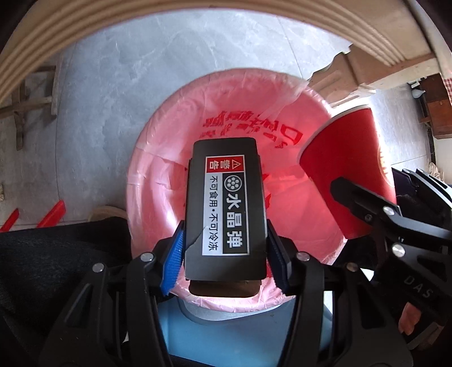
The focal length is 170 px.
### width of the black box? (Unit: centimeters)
5 centimeters

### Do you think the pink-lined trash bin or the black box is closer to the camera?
the black box

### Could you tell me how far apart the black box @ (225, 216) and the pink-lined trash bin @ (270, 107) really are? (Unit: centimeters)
16 centimeters

